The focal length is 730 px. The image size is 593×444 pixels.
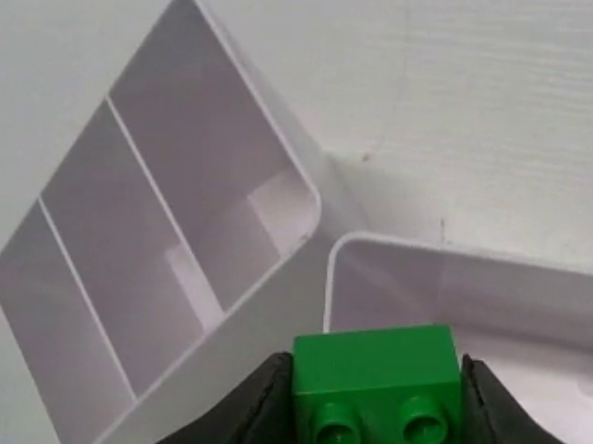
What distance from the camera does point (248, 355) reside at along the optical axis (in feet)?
0.894

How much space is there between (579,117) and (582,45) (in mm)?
36

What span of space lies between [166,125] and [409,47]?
139mm

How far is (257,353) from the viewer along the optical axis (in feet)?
0.904

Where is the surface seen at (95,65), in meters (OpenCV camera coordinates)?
(-0.107, -0.083, 0.425)

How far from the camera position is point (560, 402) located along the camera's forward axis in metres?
0.287

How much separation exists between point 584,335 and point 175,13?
18.1 cm

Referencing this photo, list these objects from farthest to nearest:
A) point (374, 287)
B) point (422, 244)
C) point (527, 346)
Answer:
1. point (527, 346)
2. point (374, 287)
3. point (422, 244)

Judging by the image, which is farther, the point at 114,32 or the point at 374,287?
the point at 114,32

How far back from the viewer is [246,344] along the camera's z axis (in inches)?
10.17

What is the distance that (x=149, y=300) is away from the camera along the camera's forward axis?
327 mm

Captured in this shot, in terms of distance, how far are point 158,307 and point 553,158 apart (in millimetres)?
189

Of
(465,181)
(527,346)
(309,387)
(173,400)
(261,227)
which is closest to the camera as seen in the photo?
(309,387)

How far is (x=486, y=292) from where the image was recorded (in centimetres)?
21.9

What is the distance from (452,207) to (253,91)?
14.0 cm

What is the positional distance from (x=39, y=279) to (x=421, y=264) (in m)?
0.202

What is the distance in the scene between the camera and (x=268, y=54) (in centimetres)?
38.9

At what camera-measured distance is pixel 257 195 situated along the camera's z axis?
363mm

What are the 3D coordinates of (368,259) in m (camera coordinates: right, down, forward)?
(0.021, 0.011, 0.209)

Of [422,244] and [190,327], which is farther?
[190,327]

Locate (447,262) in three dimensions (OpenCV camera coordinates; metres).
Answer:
(0.041, 0.011, 0.198)

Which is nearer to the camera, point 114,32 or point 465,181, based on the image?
point 465,181

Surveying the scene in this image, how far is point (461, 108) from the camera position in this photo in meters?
0.344
